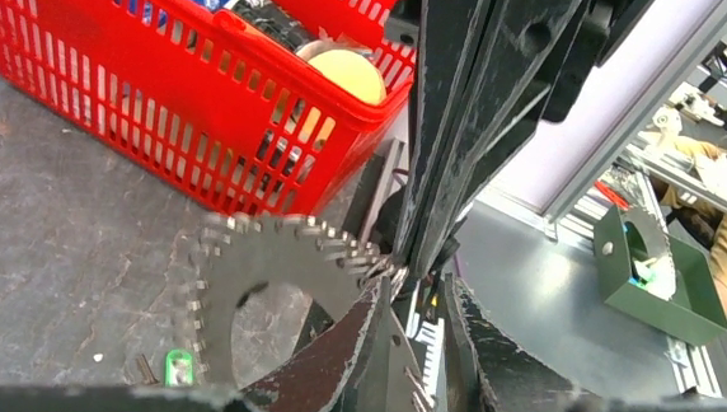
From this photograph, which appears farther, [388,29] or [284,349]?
[284,349]

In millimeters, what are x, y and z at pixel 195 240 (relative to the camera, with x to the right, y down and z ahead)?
(-180, 38, 617)

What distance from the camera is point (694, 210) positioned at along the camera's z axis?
1539 mm

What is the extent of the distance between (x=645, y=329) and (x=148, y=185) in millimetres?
721

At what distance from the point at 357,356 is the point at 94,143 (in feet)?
2.09

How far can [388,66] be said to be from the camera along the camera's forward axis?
29.17 inches

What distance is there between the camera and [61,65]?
598 millimetres

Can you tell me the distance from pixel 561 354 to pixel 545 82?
0.59 meters

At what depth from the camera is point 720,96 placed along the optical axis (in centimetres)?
81.0

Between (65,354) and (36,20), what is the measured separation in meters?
0.33

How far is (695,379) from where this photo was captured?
0.76 m

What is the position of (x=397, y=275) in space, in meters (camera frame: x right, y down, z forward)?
(0.011, 0.022, 0.175)

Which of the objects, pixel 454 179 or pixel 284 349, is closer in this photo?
pixel 454 179

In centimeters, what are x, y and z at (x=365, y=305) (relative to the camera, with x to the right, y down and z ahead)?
(0.1, 2.2, 12.1)

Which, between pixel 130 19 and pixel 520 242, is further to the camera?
pixel 520 242

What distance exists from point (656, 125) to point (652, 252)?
1.691 ft

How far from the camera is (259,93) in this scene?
50.1 cm

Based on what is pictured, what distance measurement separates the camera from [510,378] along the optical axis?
0.08 metres

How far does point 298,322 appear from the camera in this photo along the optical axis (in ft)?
1.90

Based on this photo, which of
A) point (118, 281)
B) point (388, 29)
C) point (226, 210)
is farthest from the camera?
point (226, 210)

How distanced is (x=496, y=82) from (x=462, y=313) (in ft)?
0.23

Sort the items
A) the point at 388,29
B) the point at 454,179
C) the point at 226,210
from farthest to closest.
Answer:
the point at 226,210, the point at 388,29, the point at 454,179

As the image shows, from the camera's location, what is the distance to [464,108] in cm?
15.8
